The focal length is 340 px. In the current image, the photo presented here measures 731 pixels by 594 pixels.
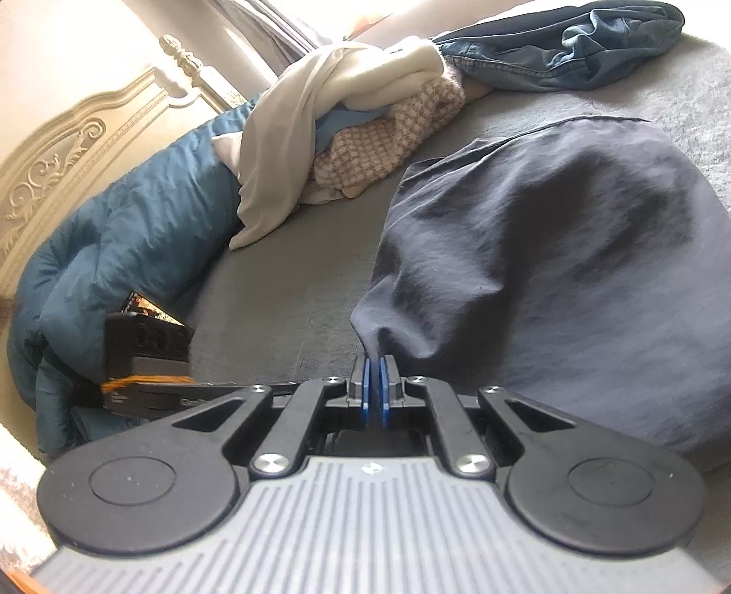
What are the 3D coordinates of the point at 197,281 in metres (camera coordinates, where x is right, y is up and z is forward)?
(-0.402, 0.024, 0.714)

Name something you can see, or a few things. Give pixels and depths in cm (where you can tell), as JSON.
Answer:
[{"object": "grey bed", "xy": [283, 283], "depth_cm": 44.0}, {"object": "navy garment", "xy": [548, 255]}]

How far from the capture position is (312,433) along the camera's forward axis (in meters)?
0.072

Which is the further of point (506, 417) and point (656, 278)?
point (656, 278)

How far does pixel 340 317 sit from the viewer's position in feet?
1.048

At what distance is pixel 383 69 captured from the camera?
361mm

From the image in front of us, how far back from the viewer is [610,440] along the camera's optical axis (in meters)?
0.060

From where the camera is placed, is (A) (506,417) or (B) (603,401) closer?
(A) (506,417)

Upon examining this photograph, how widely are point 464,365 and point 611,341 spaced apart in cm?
7.9

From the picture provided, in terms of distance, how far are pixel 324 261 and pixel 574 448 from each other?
362mm

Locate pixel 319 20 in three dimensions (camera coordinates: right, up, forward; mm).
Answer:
(-288, 1461, 1406)

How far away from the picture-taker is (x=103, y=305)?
0.530m

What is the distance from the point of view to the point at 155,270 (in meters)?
0.613

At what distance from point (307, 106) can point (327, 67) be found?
2.52 inches

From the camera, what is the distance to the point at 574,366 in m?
0.149

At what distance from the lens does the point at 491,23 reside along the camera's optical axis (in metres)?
0.349

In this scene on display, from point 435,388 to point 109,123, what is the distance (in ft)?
4.870

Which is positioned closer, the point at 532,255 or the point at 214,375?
the point at 532,255
